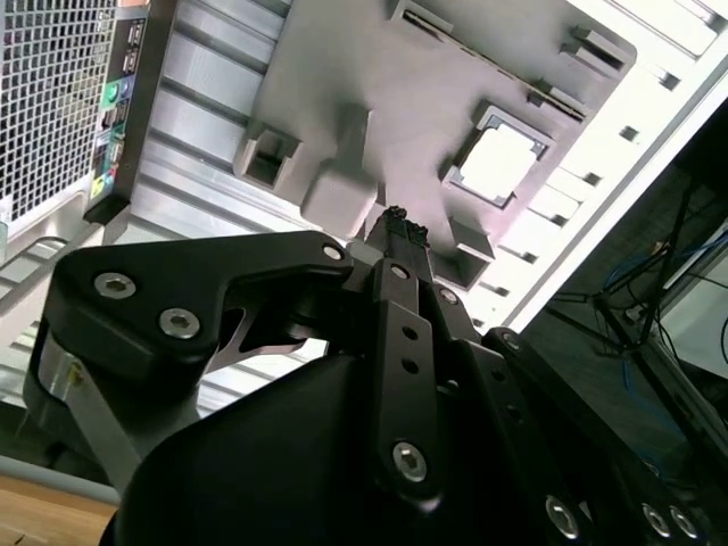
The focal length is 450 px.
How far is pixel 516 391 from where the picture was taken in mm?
91

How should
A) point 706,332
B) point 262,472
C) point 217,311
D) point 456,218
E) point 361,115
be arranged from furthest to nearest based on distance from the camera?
point 706,332 > point 456,218 > point 361,115 > point 217,311 > point 262,472

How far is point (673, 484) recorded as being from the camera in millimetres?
1882

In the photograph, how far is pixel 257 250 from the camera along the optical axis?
0.10 metres

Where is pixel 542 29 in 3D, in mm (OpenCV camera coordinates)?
(116, -156, 288)

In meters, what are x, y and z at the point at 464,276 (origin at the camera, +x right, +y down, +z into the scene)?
(0.082, 0.005, 0.360)

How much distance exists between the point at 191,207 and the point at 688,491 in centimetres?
235.0

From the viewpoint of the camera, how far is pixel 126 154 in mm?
325

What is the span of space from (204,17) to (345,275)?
0.27m

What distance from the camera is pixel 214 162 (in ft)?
1.14

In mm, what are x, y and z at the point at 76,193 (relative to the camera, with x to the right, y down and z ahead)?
(-185, -50, 290)

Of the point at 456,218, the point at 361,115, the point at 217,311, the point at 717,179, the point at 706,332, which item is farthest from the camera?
the point at 706,332

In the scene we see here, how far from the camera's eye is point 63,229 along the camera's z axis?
0.29 metres

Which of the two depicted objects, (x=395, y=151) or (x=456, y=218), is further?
(x=456, y=218)

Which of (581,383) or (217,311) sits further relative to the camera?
(581,383)

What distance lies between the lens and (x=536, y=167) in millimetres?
336

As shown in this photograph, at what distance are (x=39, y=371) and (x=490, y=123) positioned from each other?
0.30 meters

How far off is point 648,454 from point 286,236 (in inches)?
85.56

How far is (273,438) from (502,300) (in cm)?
37.3

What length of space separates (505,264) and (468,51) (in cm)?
18.0

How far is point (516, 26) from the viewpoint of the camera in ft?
0.94

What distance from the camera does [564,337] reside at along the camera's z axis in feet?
4.84

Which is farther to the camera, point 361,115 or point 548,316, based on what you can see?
point 548,316
